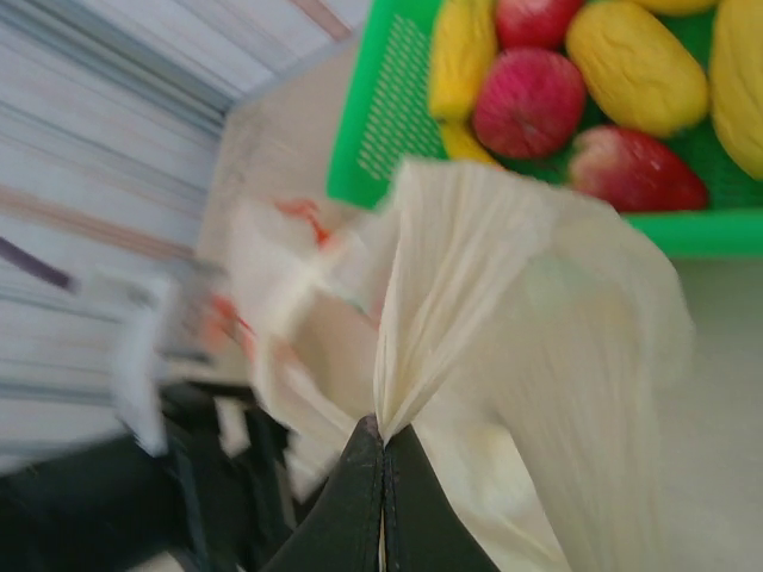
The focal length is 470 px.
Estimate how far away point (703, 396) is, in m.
0.239
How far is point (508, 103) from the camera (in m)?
0.288
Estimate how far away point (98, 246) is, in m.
0.659
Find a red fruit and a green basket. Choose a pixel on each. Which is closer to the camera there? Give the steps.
Red fruit: pixel (531, 101), depth: about 28.3 cm
Green basket: pixel (388, 124), depth: about 35.6 cm
Comparison: 28.3 < 35.6
Closer to the camera: red fruit
